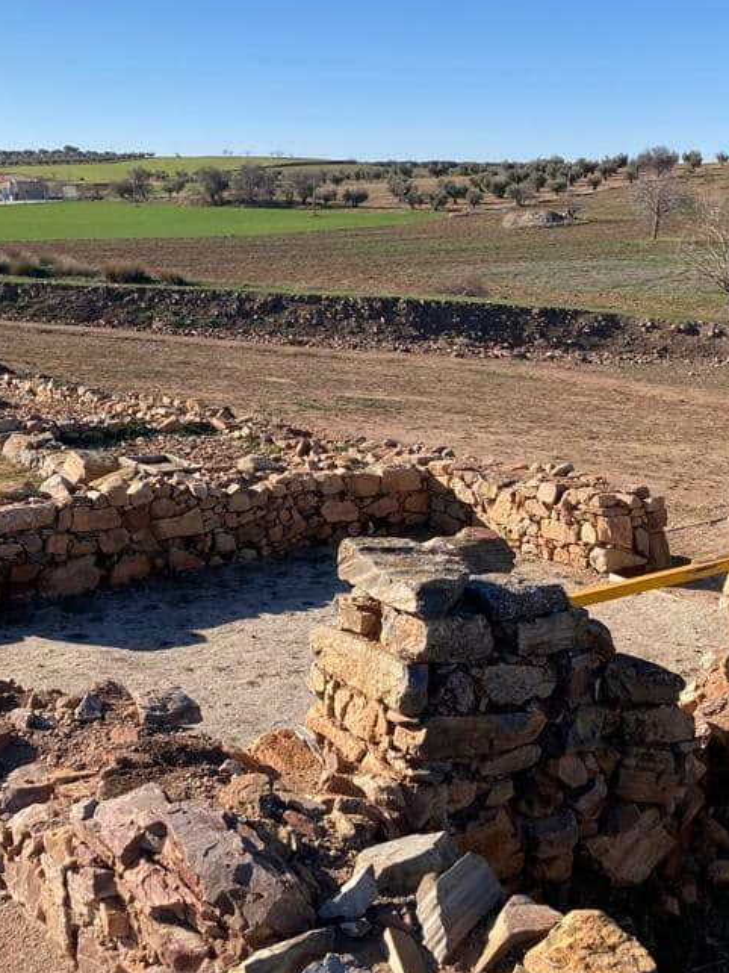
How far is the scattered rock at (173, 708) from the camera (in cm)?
623.0
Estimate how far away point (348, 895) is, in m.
4.117
